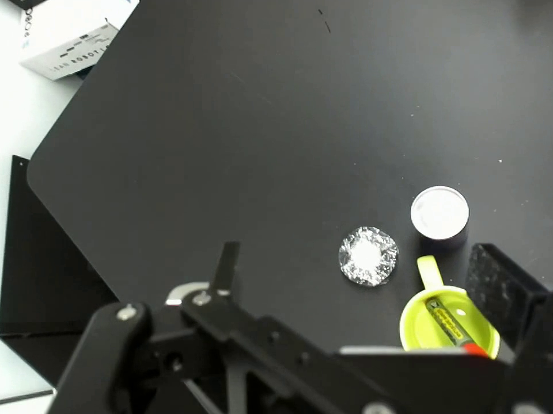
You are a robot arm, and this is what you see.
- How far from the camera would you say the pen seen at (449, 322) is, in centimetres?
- about 43.3 cm
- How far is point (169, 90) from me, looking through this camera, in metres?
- about 0.732 m
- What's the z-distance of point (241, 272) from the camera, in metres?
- about 0.601 m
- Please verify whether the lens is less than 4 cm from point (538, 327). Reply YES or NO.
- NO
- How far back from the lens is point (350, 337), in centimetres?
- about 52.3 cm
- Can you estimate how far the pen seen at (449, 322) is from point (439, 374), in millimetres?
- about 381 mm
